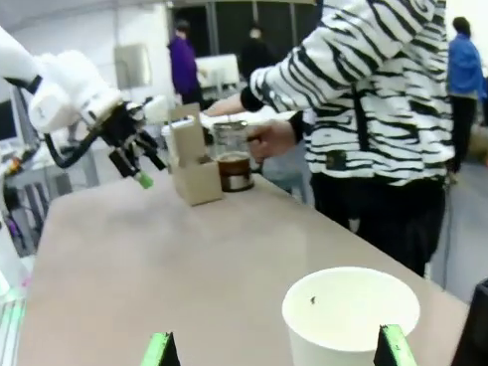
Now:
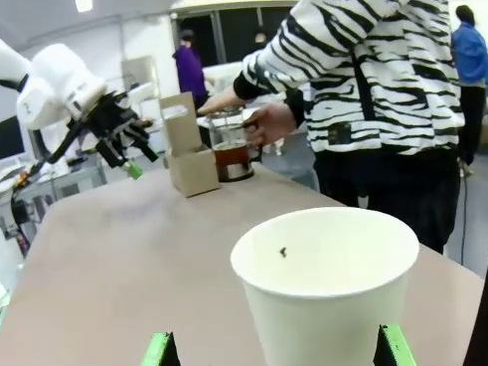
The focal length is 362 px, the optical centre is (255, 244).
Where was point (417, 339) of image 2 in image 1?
hidden
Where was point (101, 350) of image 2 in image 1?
[127, 358]
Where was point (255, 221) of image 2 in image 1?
[259, 237]
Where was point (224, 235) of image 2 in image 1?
[231, 249]
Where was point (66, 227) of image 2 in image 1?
[72, 228]
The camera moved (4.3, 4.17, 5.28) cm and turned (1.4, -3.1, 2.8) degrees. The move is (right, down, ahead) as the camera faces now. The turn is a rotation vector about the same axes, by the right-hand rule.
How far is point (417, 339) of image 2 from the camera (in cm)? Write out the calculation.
Same point in image 1: hidden, so can't triangulate
Estimated depth ~ 31.3 cm
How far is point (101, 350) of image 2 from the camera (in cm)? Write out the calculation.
Same point in image 1: (127, 358)
Lens distortion: too large to triangulate
Estimated depth ~ 37.0 cm
